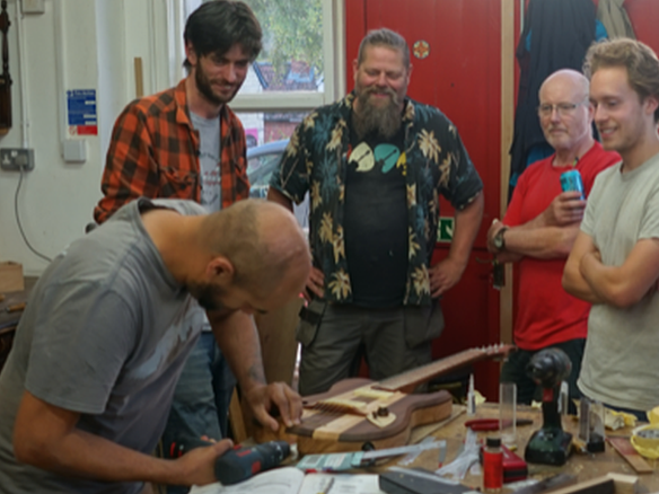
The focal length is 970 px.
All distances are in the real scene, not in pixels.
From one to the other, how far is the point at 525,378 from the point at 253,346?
129 centimetres

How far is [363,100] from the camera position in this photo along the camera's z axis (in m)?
3.49

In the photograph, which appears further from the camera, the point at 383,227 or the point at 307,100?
the point at 307,100

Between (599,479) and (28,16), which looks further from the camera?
(28,16)

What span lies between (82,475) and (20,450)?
120mm

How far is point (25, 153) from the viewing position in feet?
15.3

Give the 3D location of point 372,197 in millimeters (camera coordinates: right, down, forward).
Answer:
(159, -179, 3519)

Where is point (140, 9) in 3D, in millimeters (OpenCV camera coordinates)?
(-906, -1144, 4742)

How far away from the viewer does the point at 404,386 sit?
2.50 metres

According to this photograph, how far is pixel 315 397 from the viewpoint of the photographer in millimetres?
2380

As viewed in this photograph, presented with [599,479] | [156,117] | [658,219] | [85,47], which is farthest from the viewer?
[85,47]

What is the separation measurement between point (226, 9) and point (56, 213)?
1.99m

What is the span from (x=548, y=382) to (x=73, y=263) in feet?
3.23

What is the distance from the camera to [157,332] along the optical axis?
187 cm

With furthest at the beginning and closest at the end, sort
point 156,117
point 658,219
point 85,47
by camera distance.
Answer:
point 85,47 → point 156,117 → point 658,219

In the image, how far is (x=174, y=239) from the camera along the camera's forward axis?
184cm

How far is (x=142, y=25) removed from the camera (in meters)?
4.74

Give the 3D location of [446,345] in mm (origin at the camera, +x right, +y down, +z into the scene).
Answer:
(550, 466, 4523)

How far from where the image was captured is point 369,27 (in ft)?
14.9

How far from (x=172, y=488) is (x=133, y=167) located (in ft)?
3.35

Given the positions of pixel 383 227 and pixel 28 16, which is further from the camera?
pixel 28 16

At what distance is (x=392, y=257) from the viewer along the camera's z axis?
352 centimetres

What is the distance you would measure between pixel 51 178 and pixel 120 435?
116 inches
